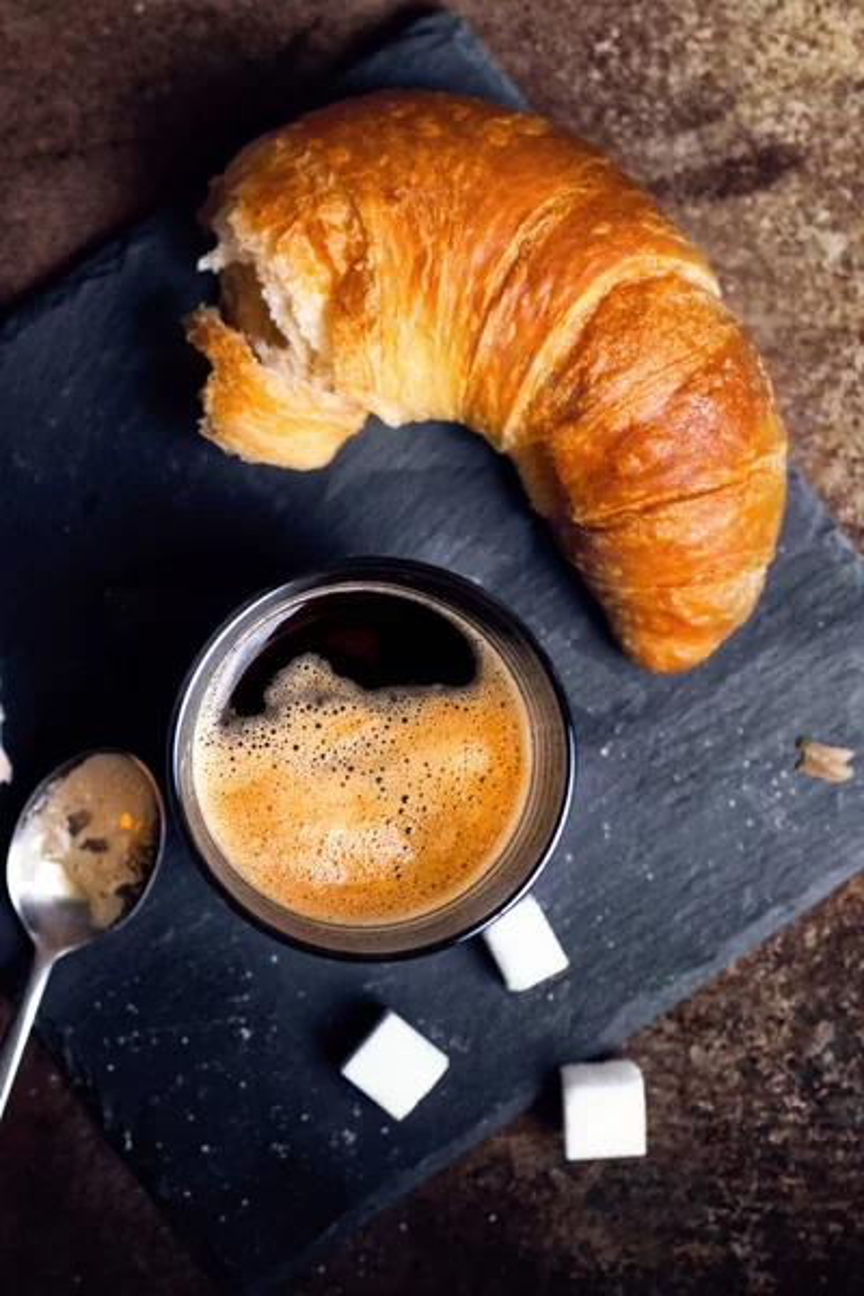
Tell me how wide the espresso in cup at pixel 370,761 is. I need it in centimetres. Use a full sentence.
The true width of the espresso in cup at pixel 370,761 is 7.5 cm.
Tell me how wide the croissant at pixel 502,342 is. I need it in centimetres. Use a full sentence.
The true width of the croissant at pixel 502,342 is 7.9 cm.
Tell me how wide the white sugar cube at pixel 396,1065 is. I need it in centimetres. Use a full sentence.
The true width of the white sugar cube at pixel 396,1065 is 1.9 cm.
